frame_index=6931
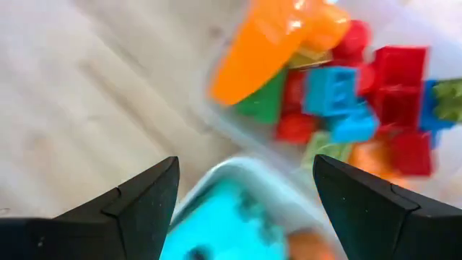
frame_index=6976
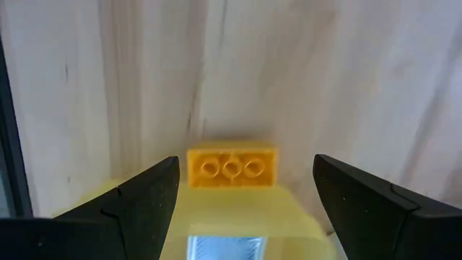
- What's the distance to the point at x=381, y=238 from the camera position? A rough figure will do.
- roughly 67 millimeters
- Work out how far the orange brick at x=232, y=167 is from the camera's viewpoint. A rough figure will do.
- roughly 171 millimeters
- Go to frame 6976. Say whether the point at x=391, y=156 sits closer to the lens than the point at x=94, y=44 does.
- no
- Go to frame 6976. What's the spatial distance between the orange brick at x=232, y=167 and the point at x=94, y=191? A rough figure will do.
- roughly 123 millimeters
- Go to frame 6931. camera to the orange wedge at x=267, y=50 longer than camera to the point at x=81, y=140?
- no
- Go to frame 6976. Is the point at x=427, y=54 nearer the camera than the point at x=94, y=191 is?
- yes
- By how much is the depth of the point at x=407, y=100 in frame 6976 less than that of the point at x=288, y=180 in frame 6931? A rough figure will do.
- 58 millimeters
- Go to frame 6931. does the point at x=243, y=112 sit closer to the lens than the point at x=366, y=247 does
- no
